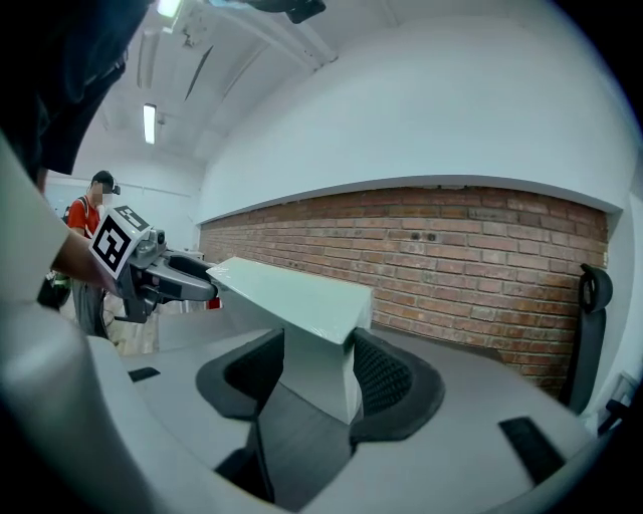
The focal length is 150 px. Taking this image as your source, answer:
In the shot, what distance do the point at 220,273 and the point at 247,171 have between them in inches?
64.84

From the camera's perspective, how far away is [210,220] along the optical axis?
2.318 m

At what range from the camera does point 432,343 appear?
0.492m

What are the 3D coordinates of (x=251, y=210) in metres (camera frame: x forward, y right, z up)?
(1.515, -0.729, 0.474)

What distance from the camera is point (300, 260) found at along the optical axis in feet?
3.412

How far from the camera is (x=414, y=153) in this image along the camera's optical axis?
499mm

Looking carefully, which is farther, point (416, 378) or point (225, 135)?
point (225, 135)

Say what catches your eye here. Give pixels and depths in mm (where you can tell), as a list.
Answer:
- person [94, 200]
- box [292, 292]: 115 mm

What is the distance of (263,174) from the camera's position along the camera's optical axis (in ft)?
3.842

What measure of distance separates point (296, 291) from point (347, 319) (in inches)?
1.71

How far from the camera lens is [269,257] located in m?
1.265

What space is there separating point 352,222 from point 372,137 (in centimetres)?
45.2

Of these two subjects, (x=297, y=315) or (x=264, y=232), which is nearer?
(x=297, y=315)

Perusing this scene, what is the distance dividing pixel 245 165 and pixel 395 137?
1535 mm

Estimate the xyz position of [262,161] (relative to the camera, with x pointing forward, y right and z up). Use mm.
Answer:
(1205, -517, 848)

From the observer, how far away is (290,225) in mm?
1122

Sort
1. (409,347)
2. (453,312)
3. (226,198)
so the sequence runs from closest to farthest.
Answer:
(409,347)
(453,312)
(226,198)

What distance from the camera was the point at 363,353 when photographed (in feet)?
0.251
